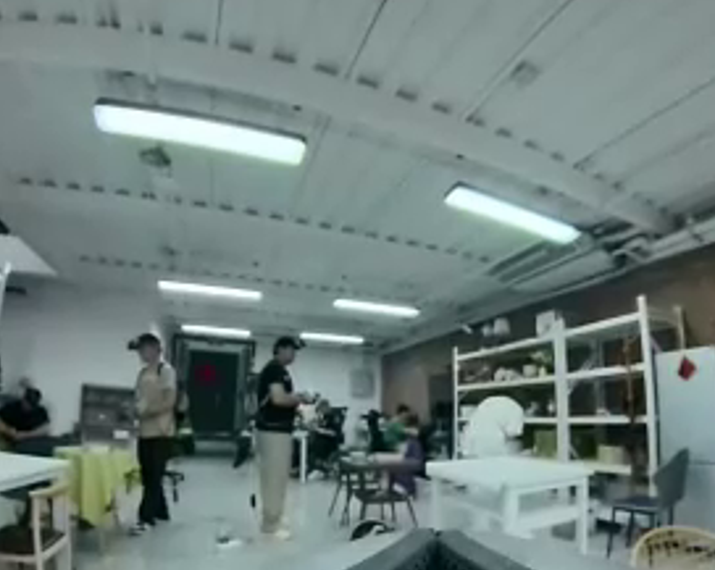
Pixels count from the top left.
- Is the surface at (90,198) or the surface at (655,319) the nearer one?
- the surface at (655,319)
- Is the surface at (608,455) or the surface at (461,211) the nearer one?
- the surface at (608,455)
- Is the surface at (613,342) or the surface at (319,460) the nearer one?
- the surface at (613,342)
